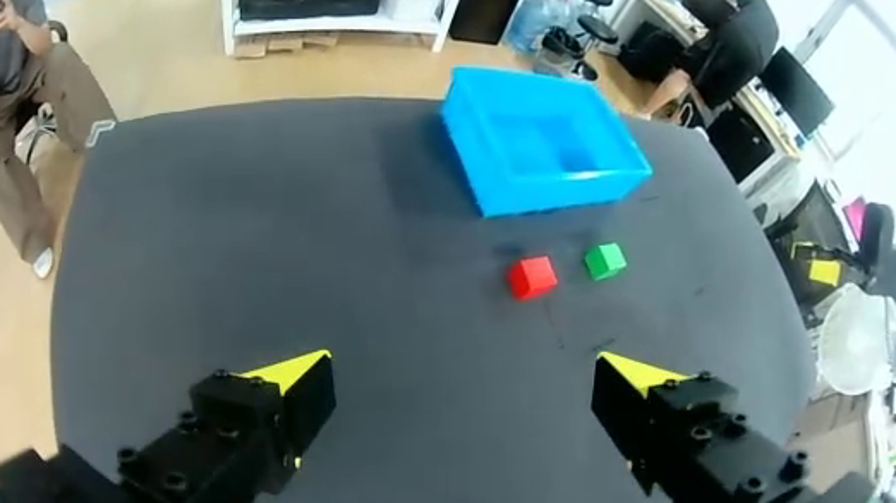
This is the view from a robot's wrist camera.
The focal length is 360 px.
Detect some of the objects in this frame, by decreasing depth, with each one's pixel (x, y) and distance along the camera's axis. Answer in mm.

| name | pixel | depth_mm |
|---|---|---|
| black stool | [594, 30] | 1916 |
| white metal shelf | [380, 23] | 1548 |
| blue plastic bin | [524, 141] | 453 |
| green cube | [603, 261] | 364 |
| red cube | [529, 278] | 318 |

